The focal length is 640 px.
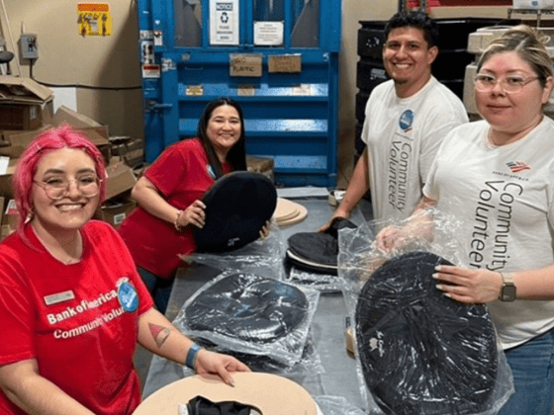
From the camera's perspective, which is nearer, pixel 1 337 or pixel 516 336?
pixel 1 337

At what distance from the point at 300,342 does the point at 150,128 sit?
9.40 ft

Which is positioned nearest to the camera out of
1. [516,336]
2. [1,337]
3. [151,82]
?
[1,337]

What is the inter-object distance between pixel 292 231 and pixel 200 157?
0.54m

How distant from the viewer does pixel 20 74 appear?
4.86m

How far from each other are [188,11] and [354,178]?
2.05m

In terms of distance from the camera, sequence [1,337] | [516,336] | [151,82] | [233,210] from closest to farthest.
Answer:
[1,337] → [516,336] → [233,210] → [151,82]

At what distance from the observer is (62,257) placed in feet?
4.40

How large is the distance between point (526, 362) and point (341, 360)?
0.45 m

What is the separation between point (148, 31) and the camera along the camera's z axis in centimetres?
409

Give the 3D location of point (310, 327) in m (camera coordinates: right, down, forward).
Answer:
(0.09, 0.33, 1.75)

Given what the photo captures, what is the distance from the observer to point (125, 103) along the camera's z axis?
4.95 m

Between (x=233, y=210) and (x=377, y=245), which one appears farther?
(x=233, y=210)

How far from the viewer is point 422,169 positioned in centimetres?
219

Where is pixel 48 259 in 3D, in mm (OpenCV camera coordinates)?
(-463, 106, 1308)

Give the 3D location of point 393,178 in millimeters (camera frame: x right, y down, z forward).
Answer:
(417, -105, 2293)

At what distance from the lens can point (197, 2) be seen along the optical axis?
13.3 ft

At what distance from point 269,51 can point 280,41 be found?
3.7 inches

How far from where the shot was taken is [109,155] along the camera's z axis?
4.25 meters

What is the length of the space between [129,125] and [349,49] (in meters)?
1.79

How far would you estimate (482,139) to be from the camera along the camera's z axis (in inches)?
61.7

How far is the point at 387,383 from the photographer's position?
1331 millimetres
